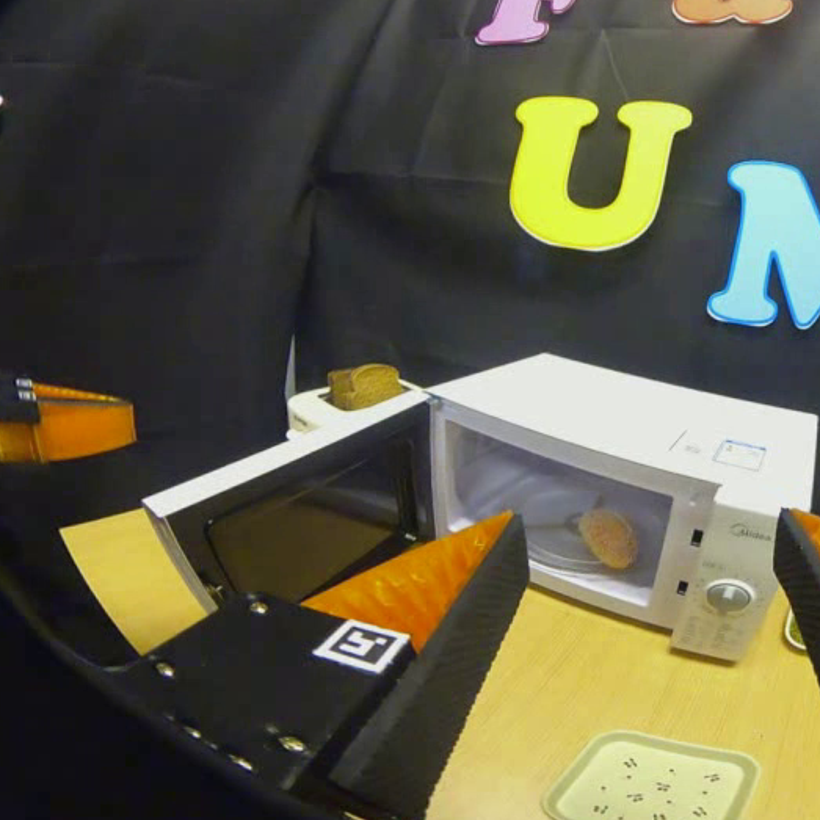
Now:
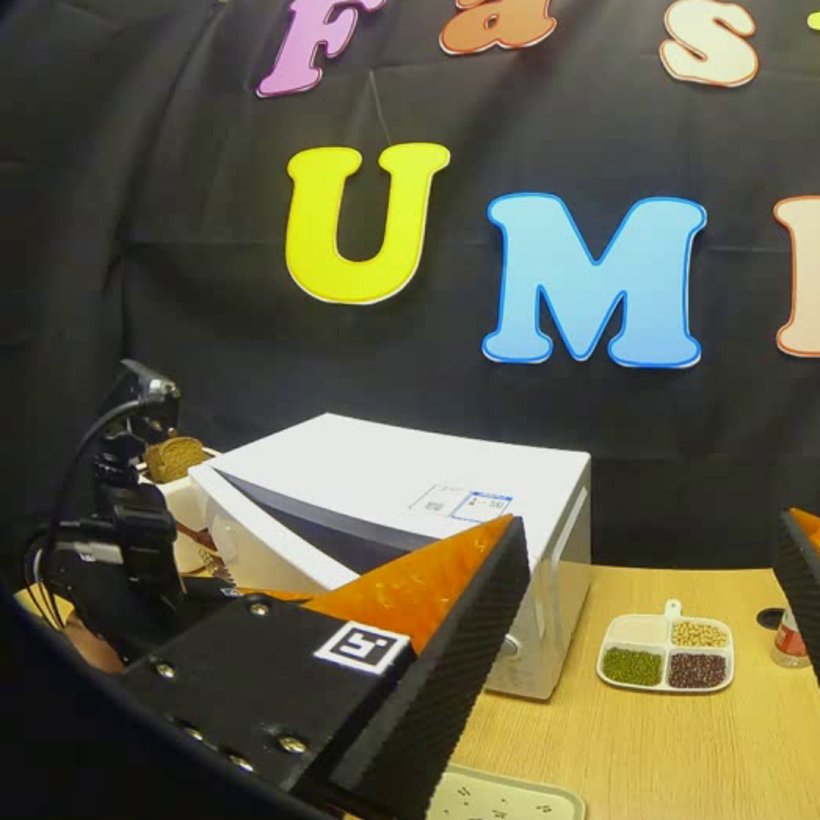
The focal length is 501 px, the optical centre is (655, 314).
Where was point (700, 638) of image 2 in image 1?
out of view
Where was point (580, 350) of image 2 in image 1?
[804, 318]
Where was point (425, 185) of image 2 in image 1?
[666, 143]
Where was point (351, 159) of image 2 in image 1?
[587, 110]
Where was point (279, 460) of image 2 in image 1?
[510, 392]
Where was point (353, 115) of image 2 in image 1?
[586, 70]
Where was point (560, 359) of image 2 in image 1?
[782, 325]
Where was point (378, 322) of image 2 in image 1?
[600, 270]
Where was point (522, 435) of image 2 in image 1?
[735, 396]
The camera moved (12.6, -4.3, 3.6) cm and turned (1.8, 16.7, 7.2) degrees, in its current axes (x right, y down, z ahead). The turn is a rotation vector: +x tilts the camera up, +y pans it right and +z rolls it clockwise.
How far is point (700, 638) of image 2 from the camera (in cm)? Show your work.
In image 1: out of view, so can't triangulate
Depth by eye ≈ 48.1 cm
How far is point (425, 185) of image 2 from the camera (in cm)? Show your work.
In image 1: (666, 143)
Lens distortion: too large to triangulate
Depth by eye ≈ 73.9 cm
